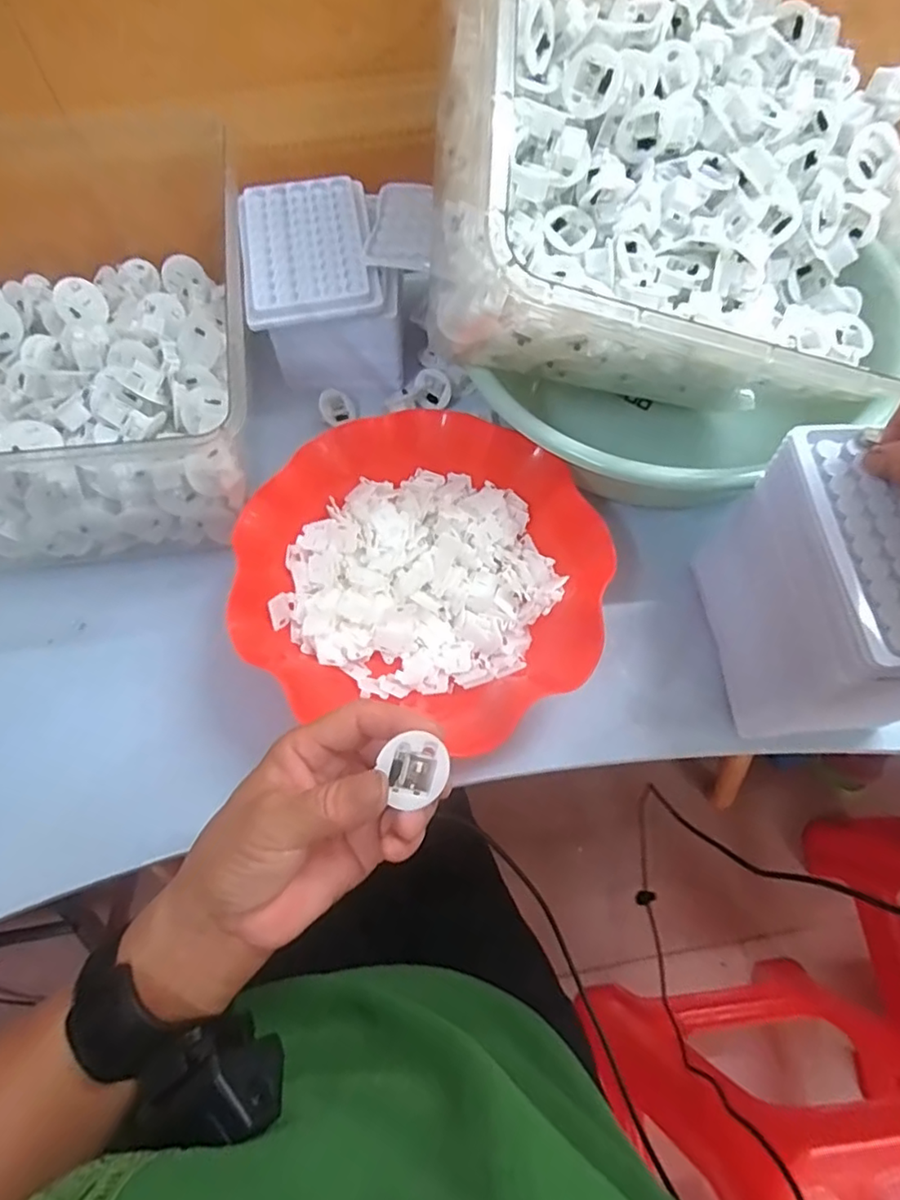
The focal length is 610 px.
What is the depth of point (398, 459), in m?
0.364
